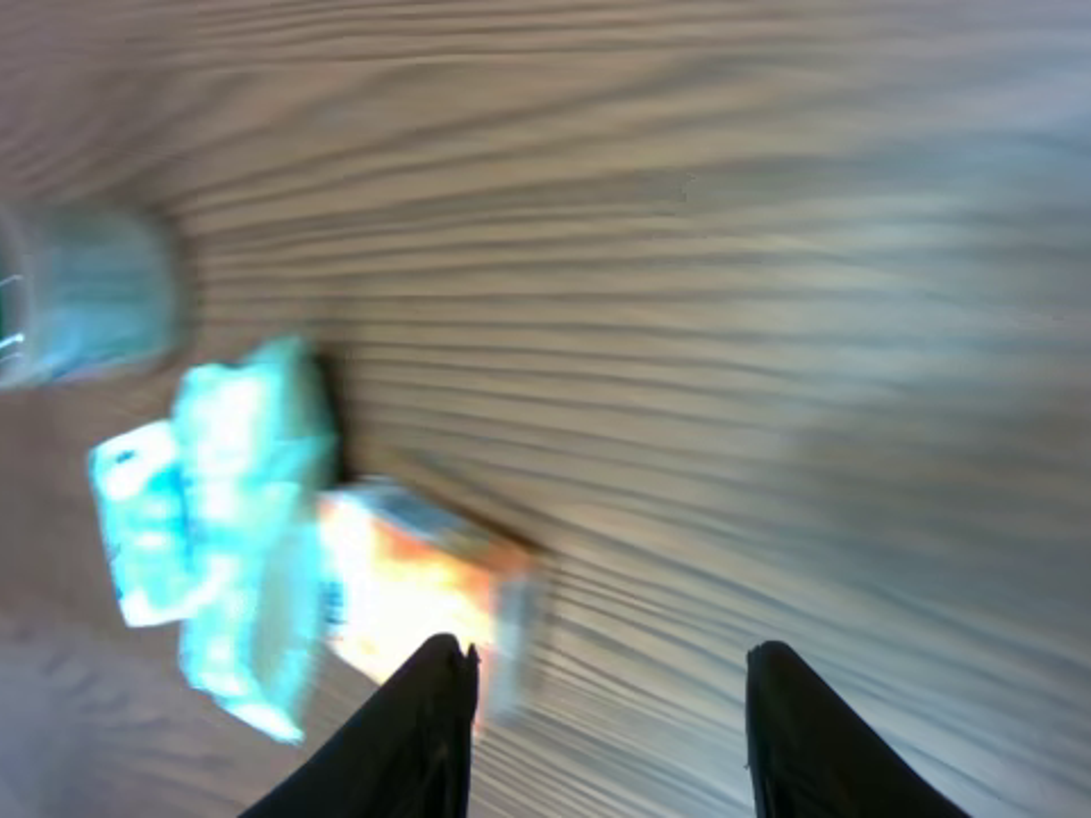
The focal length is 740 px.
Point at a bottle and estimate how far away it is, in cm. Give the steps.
Position in the image: (39, 282)
Opposite edges: (44, 207), (44, 385)
Size in pixels = 385 - 207 = 178 px
Real size ≈ 6.0 cm
Depth = focal length · real size / size in pixels = 740 · 6.0 / 178 = 24.9 cm
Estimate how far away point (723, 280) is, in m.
0.183
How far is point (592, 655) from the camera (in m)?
0.216
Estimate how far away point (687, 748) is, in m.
0.205
